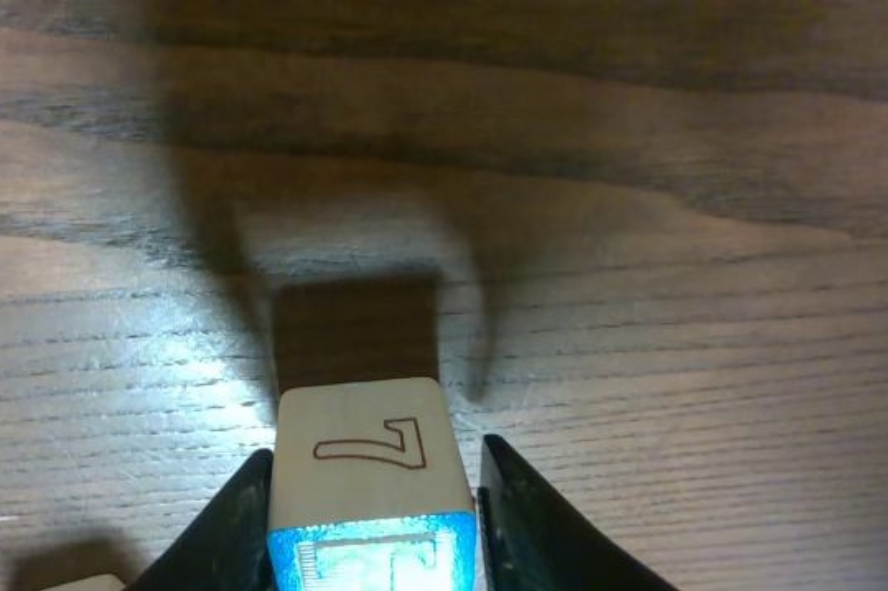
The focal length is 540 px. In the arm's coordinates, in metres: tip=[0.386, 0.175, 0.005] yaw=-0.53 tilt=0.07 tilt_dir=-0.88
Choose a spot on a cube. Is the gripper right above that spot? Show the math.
Cube: at (373, 517)
Where the gripper would land: (364, 489)
Gap right in the image ≈ 0.001 m
Gap up in the image ≈ 0.011 m (measured parallel to the ground, though from here the point appears below the landing spot)
Image right, in the arm's axes = (cos(yaw), sin(yaw)) = (cos(-0.53), sin(-0.53)) = (0.863, -0.506)
Image up, in the arm's axes = (-sin(yaw), cos(yaw)) = (0.506, 0.863)
Move = gap right * image right + gap up * image up = 0.001 * (0.863, -0.506) + 0.011 * (0.506, 0.863) = (0.006, 0.009) m
Target = tip + move = (0.386, 0.175) + (0.006, 0.009) = (0.392, 0.184) m
Distance to move = sqrt(0.006^2 + 0.009^2) = 0.011 m
Lined up (within 0.02 m)? 0.011 < 0.02, so yes
